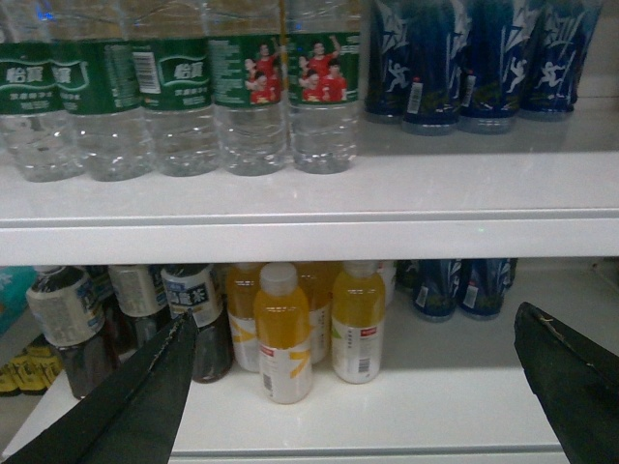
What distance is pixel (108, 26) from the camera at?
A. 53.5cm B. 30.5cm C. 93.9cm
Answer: B
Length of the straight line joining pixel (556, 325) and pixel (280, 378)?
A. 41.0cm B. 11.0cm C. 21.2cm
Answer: A
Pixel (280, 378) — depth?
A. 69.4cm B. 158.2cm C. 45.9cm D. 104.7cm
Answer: C
